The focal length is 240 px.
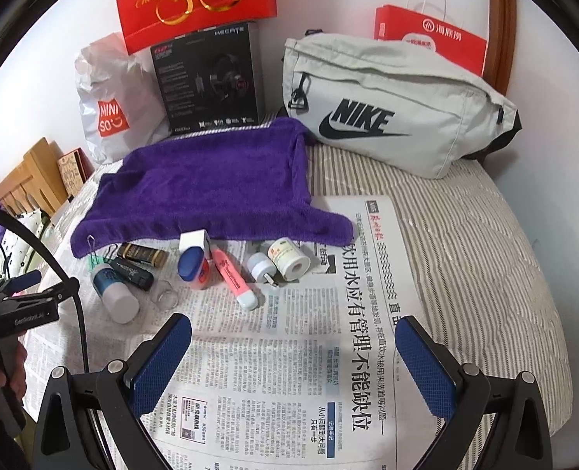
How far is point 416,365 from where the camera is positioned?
0.252ft

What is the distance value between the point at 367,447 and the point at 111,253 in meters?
0.371

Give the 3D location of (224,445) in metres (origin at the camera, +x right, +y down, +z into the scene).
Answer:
(-0.052, 0.164, 0.128)

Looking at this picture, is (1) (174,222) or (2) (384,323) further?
(1) (174,222)

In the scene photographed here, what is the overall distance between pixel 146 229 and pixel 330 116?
311mm

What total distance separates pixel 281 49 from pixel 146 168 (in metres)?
0.370

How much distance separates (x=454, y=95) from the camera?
233mm

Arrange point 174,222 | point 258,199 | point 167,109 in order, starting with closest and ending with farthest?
point 174,222, point 258,199, point 167,109

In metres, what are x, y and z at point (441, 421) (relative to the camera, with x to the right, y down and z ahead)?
(0.127, 0.154, 0.122)

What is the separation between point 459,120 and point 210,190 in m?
0.369

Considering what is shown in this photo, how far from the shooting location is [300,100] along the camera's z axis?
35.0 cm

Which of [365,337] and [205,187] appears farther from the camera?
[205,187]

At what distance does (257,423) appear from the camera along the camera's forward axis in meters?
0.141

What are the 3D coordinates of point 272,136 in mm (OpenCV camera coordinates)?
(-28, -163, 375)

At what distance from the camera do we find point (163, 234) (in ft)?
0.869

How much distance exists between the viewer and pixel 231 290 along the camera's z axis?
225 mm

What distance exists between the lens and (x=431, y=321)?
0.610 feet

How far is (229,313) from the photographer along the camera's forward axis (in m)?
0.209

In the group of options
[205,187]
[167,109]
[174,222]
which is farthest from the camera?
[167,109]

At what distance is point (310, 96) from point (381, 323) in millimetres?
339

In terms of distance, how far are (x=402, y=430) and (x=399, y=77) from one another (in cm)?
41.8

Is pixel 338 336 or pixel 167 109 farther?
pixel 167 109

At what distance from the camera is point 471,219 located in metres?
0.272
